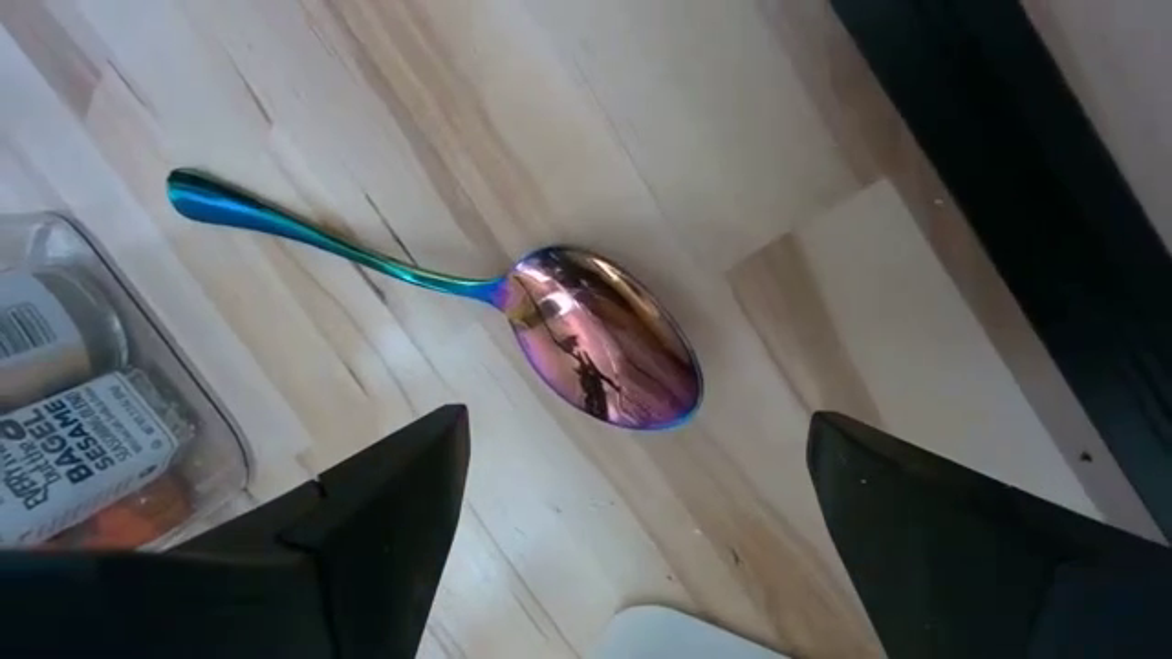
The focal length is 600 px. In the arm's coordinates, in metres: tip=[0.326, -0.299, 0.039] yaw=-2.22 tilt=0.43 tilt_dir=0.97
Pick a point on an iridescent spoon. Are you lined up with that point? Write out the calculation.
Iridescent spoon: pixel (605, 361)
Where the gripper would land: (685, 374)
Offset right in the image ≈ -0.019 m
Offset up in the image ≈ 0.000 m
Image right, in the arm's axes = (cos(yaw), sin(yaw)) = (cos(-2.22), sin(-2.22)) = (-0.605, -0.797)
Image up, in the arm's axes = (-sin(yaw), cos(yaw)) = (0.797, -0.605)
Move = offset right × image right + offset up × image up = -0.019 × (-0.605, -0.797) + 0.000 × (0.797, -0.605) = (0.011, 0.015) m
Goal = tip + move = (0.326, -0.299) + (0.011, 0.015) = (0.337, -0.284) m
Length of the move = √(0.011² + 0.015²) = 0.019 m
Lined up (within 0.02 m)? 0.019 < 0.02, so yes
